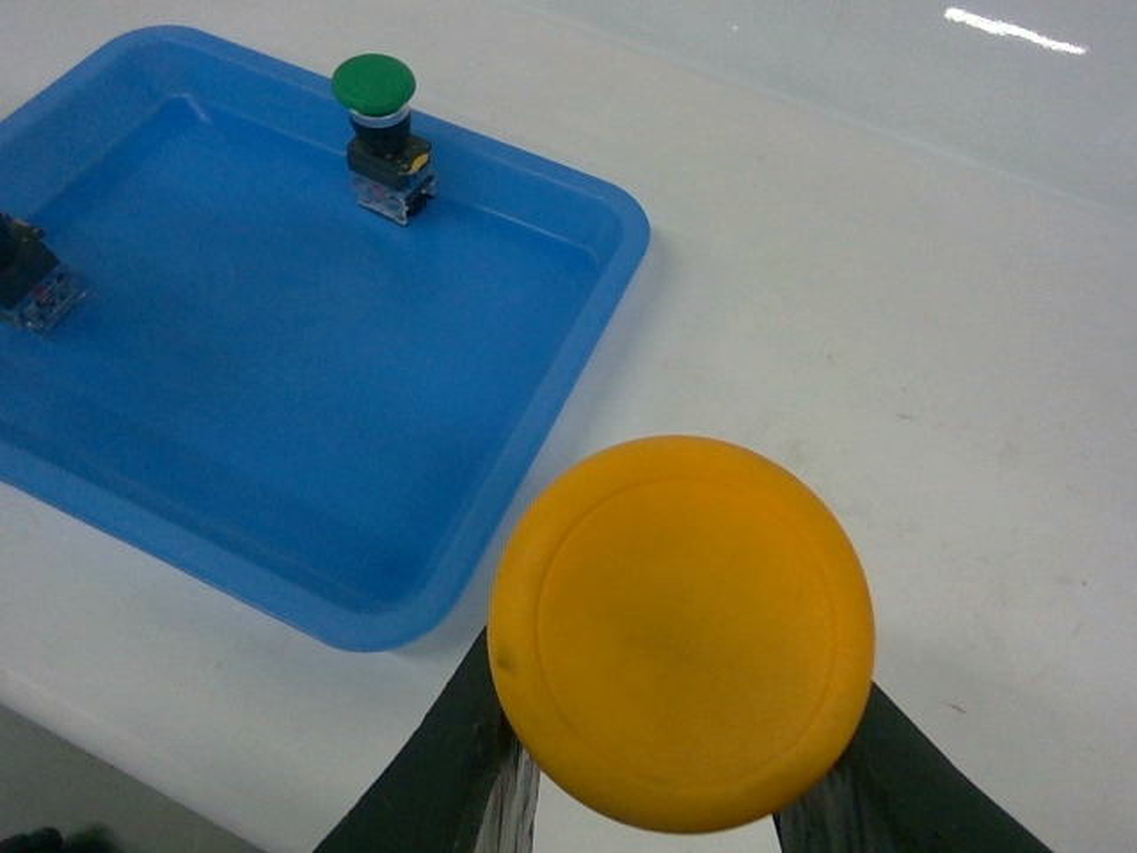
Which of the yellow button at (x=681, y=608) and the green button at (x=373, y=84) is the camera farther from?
green button

